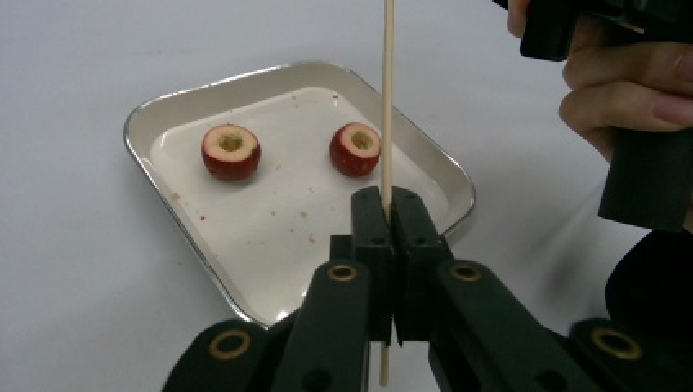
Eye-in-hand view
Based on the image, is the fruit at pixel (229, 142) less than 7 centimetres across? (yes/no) yes
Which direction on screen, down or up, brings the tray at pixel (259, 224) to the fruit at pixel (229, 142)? up
